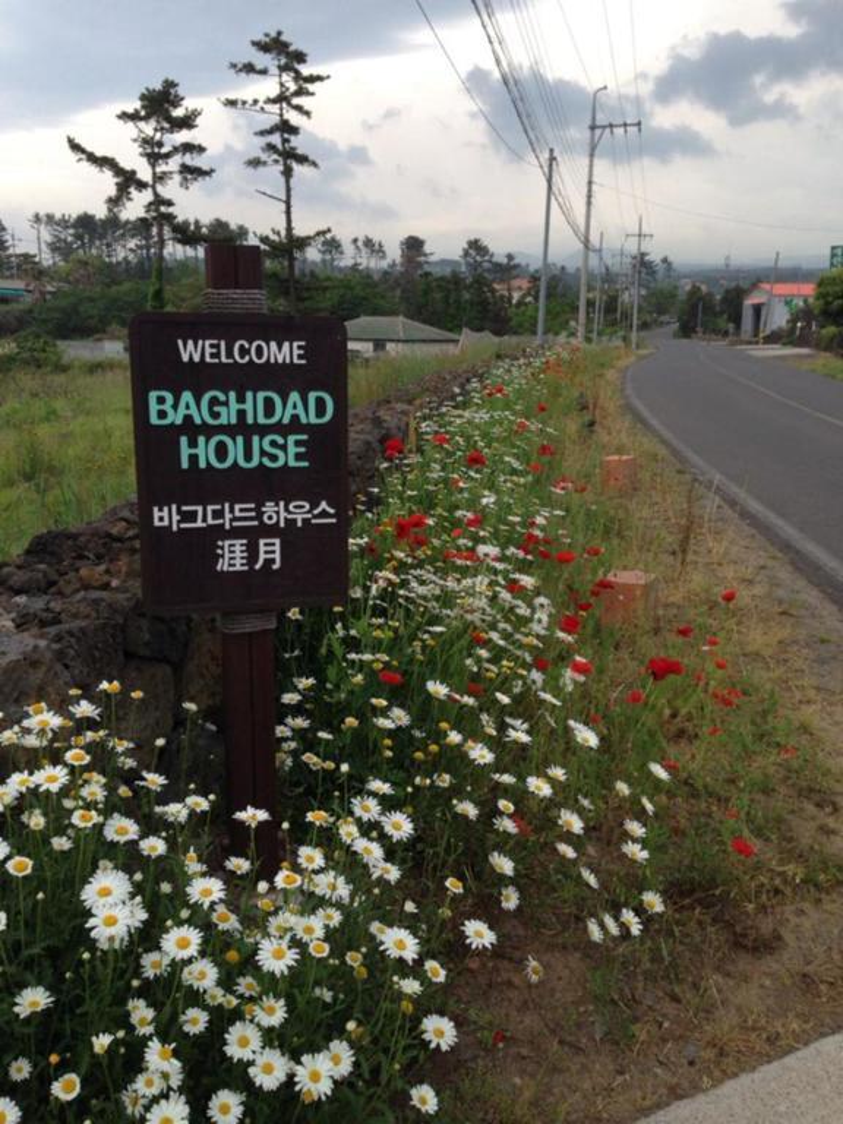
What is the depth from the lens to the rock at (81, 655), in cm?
254.1
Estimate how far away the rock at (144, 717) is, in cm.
268.6
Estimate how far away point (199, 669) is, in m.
2.95
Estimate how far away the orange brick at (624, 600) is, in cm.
474.2
